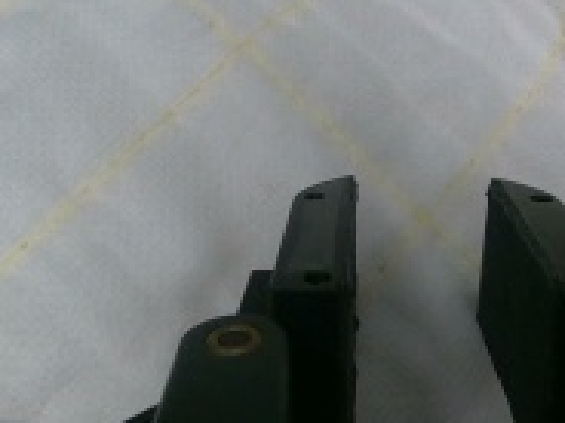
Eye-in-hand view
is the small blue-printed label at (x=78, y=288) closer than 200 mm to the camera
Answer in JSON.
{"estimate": null}
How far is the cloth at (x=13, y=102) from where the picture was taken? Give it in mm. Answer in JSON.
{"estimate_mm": 141}
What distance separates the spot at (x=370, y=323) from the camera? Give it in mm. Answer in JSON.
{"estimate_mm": 100}
